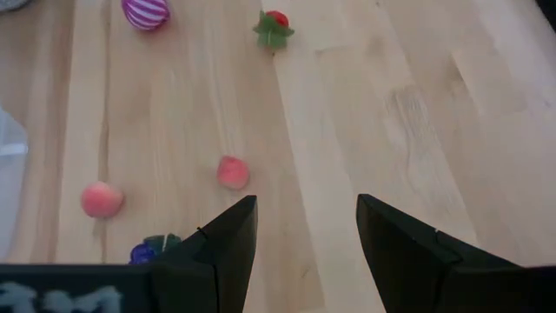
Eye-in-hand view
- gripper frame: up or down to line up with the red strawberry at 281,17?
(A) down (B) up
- B
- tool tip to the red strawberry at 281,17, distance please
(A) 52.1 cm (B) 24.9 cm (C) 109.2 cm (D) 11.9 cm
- B
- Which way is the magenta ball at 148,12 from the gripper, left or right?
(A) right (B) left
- B
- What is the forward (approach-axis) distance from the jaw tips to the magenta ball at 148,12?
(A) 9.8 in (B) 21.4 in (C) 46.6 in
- A
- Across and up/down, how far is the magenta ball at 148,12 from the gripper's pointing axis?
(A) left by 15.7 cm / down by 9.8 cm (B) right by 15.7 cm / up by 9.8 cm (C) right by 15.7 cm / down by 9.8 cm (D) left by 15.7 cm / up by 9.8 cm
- D
